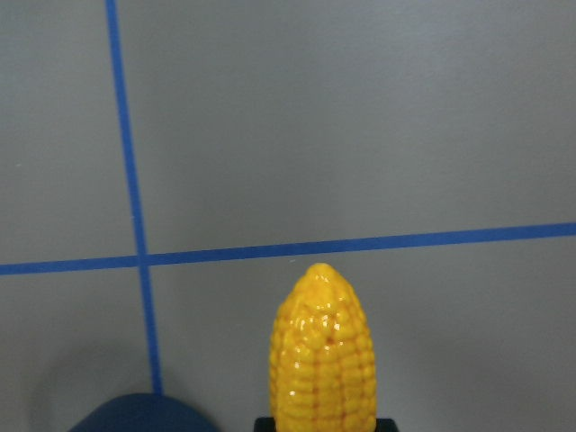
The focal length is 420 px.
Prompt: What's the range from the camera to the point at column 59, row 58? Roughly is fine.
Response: Somewhere near 37 cm.

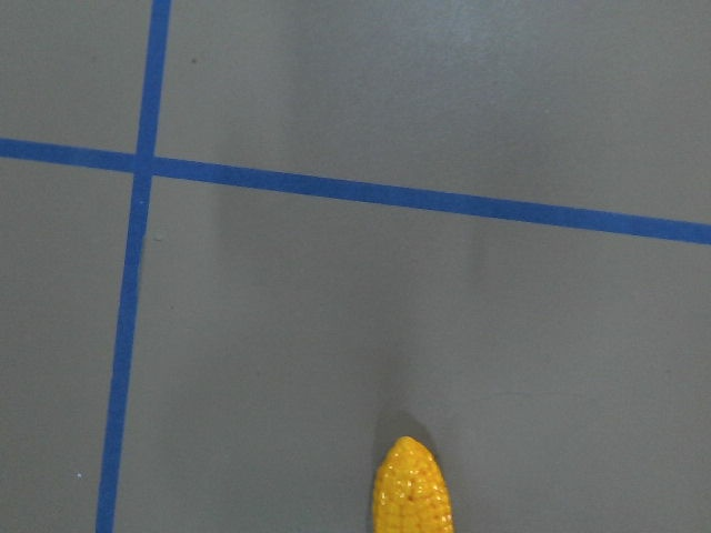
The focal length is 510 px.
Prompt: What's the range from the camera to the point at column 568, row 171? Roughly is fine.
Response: Somewhere near 27 cm.

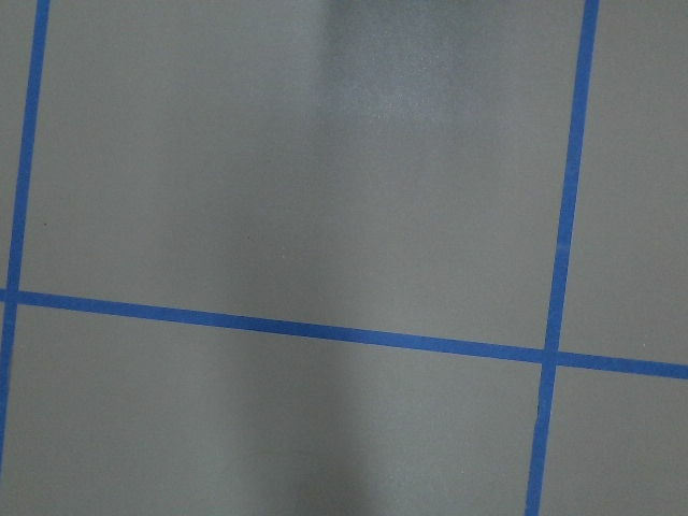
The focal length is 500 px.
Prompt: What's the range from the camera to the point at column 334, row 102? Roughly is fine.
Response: Somewhere near 36 cm.

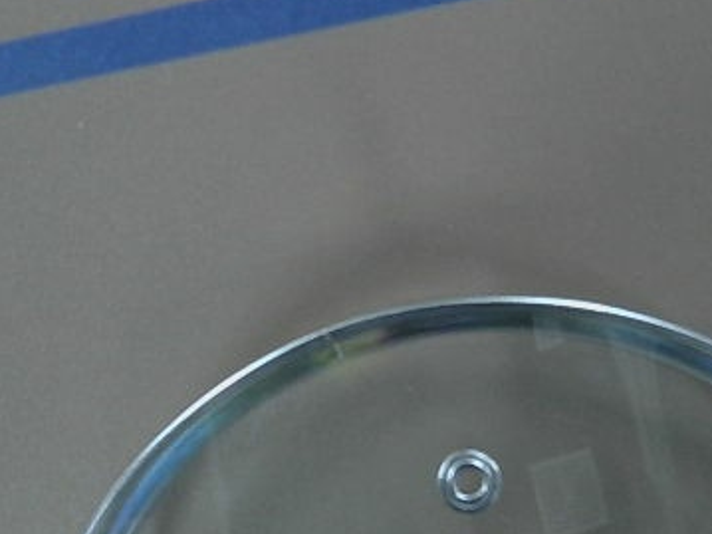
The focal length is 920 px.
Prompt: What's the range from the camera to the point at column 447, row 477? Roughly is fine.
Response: Somewhere near 18 cm.

